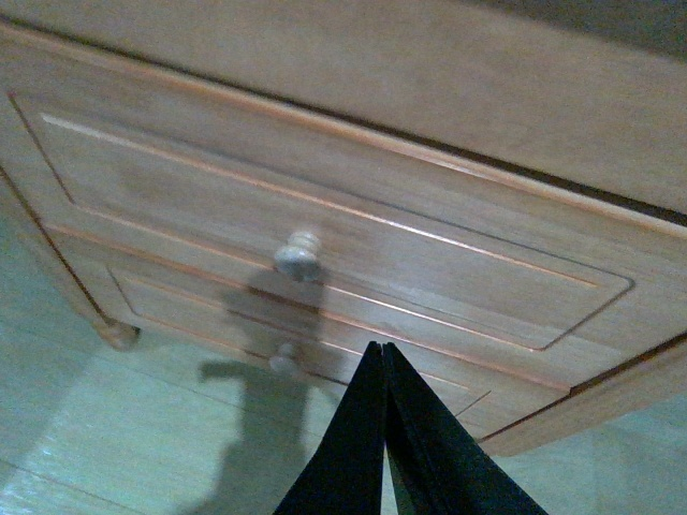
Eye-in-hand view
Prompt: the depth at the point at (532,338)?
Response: 24.4 cm.

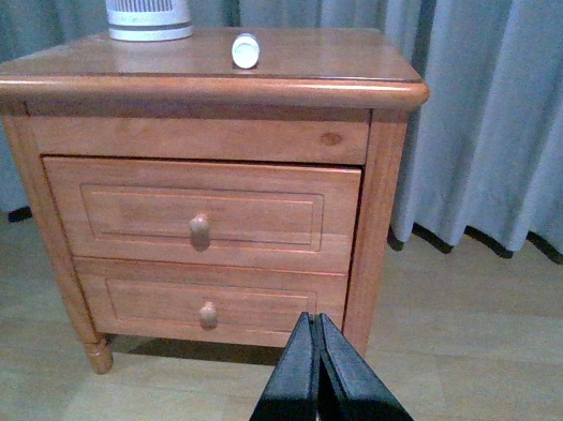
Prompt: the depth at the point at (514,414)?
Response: 66.8 cm.

